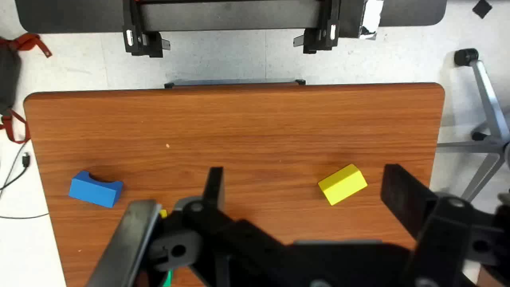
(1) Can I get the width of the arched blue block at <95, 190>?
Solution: Maybe 3.5 centimetres.
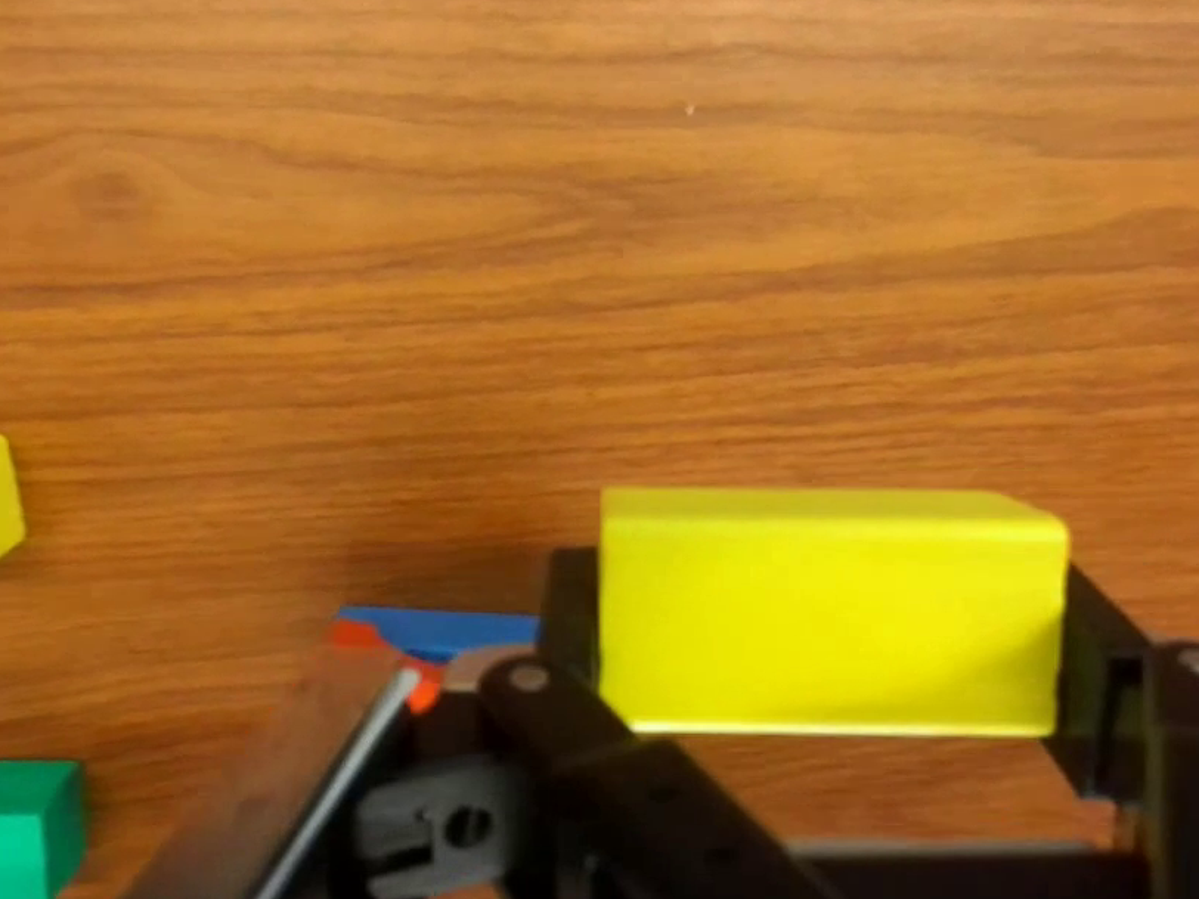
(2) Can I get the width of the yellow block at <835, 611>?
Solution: Maybe 3.4 centimetres.
